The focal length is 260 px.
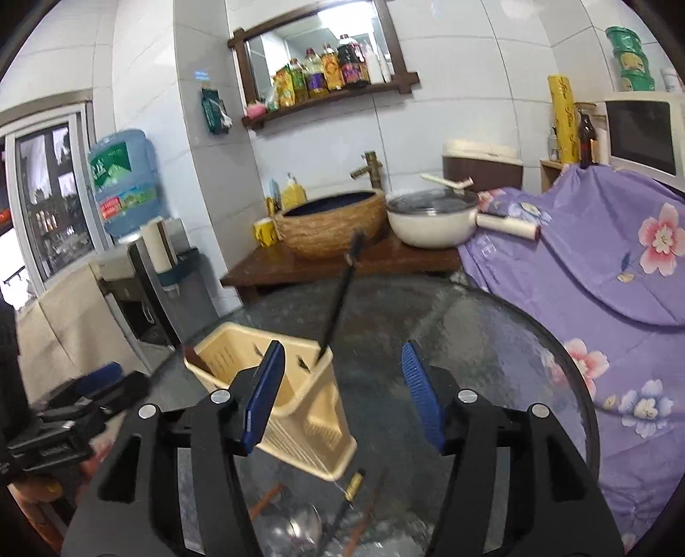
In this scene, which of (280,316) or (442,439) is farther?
(280,316)

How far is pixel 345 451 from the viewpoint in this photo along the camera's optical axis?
249 mm

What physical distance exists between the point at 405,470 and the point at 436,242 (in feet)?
1.880

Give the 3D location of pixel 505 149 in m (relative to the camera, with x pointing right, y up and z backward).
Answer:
(0.565, 0.439, -0.704)

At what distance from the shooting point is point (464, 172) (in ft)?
2.411

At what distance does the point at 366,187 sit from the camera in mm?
1071

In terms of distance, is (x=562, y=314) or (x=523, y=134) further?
(x=523, y=134)

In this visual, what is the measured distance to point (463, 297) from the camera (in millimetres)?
488

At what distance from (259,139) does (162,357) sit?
105.5 cm

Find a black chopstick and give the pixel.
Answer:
(338, 296)

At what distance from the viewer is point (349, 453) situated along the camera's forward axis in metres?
0.254

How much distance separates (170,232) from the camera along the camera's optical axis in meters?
0.833

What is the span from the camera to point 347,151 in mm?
1016

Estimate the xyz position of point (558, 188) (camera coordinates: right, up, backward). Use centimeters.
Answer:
(73.9, 30.2, -63.7)

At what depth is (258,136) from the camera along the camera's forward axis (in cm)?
105.7

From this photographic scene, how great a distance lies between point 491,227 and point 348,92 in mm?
706

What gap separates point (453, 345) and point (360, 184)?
85.7 cm

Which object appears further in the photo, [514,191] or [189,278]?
[189,278]
